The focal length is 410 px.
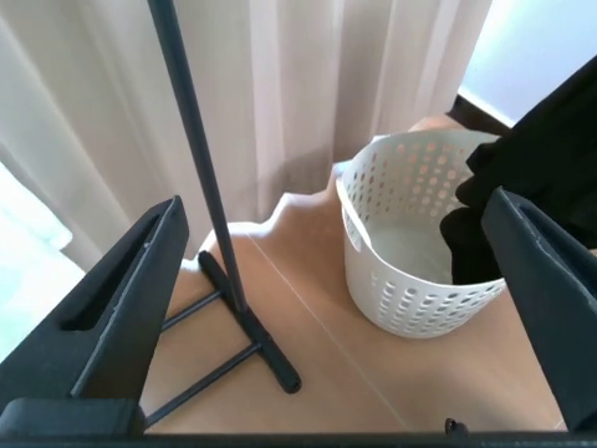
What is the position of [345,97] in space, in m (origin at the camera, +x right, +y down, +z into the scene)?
(0.108, -0.299, 0.963)

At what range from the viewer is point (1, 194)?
520 millimetres

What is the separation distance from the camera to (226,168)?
2.940 feet

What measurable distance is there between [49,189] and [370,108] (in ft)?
2.46

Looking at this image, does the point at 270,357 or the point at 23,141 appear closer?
the point at 23,141

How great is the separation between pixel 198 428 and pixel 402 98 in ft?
3.12

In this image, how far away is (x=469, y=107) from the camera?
1.27 metres

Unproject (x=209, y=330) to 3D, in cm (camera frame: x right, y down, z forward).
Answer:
(-20.2, 24.0, 93.0)

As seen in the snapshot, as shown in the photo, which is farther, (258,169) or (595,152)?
(258,169)

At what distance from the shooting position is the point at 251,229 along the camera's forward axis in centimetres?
109.6

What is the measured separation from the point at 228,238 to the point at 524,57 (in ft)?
3.06

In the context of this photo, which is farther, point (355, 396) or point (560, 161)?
point (355, 396)

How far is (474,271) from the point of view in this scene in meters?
0.78

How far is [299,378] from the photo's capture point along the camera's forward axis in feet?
2.77

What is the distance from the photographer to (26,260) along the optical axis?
0.53m

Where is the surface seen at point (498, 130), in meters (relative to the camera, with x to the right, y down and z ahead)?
(0.606, -0.287, 1.232)

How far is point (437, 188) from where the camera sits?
965 mm

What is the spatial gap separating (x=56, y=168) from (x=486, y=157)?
70.5 centimetres

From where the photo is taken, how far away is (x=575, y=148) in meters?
0.52

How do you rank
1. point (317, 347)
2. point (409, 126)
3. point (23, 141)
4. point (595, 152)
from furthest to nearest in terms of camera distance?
point (409, 126) > point (317, 347) > point (23, 141) > point (595, 152)

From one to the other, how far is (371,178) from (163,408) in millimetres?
645

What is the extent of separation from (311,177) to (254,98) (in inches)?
13.07

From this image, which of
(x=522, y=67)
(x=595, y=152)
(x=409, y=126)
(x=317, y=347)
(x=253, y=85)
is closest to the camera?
(x=595, y=152)
